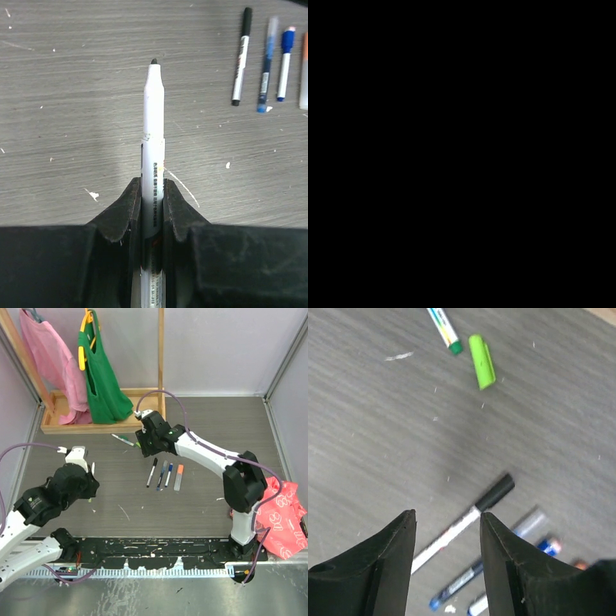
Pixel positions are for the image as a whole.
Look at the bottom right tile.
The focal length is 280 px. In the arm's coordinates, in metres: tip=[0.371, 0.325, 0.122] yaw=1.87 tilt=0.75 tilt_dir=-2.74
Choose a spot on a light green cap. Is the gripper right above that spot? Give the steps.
Light green cap: pixel (482, 361)
Going straight down, the gripper lands at: (459, 487)
Gap right in the image ≈ 0.019 m
Gap up in the image ≈ 0.105 m
Image right, in the arm's axes = (cos(yaw), sin(yaw)) = (cos(1.87), sin(1.87)) = (-0.295, 0.956)
Image up, in the arm's axes = (-sin(yaw), cos(yaw)) = (-0.956, -0.295)
Move = gap right × image right + gap up × image up = 0.019 × (-0.295, 0.956) + 0.105 × (-0.956, -0.295) = (-0.106, -0.013) m
Target = tip + move = (0.371, 0.325) + (-0.106, -0.013) = (0.265, 0.312) m
Distance to move = √((-0.106)² + (-0.013)²) = 0.107 m
Lined up (within 0.02 m)? 0.107 ≥ 0.02, so no
